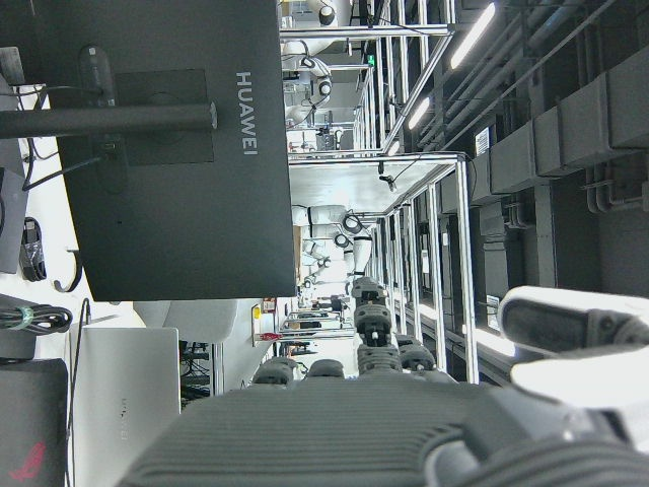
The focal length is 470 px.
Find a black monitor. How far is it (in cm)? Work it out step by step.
Position in the image: (181, 212)
Opposite edges: (60, 153), (285, 141)
Span in pixels = √((285 − 60)² + (153 − 141)²) = 225 px
Actual span ≈ 31.4 cm
Depth = focal length × actual span ÷ span in pixels = 470 × 31.4 ÷ 225 = 65.6 cm
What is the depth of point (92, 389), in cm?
80.0
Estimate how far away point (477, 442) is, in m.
0.07
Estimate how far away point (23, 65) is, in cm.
67.5
